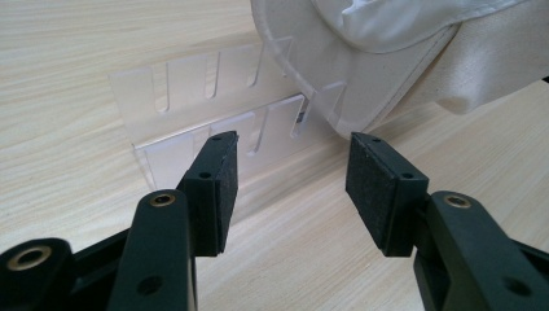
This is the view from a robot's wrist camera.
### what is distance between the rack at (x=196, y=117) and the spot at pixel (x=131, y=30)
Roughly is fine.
17 centimetres.

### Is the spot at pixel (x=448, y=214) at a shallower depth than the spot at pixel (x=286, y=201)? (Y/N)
Y.

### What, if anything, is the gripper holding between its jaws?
The gripper doesn't appear to be holding anything, as its jaws are open with nothing between them.

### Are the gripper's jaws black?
Yes, the gripper's jaws are black.

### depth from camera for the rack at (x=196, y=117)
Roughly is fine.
23 centimetres.

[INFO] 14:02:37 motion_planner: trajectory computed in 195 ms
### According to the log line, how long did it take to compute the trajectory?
Computing the trajectory took 195 ms.

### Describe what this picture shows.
Two dark gripper jaws reach over a pale wood-grain surface towards a clear slotted plastic piece and a whitish, curved-edged item at the upper right.

